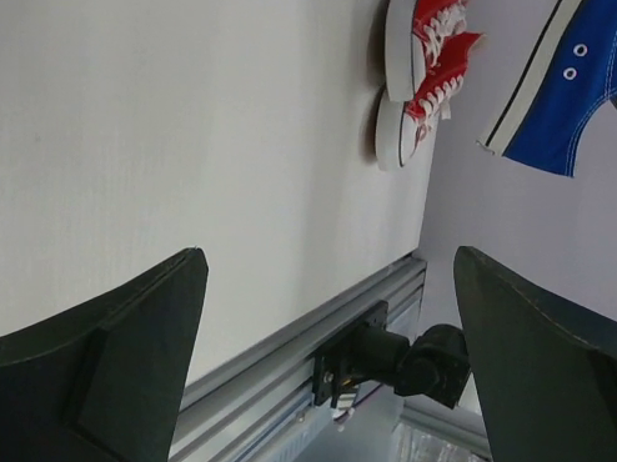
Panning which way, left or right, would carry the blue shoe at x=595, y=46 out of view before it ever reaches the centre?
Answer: Left
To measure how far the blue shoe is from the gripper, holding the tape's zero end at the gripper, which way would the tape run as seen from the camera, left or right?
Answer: Right
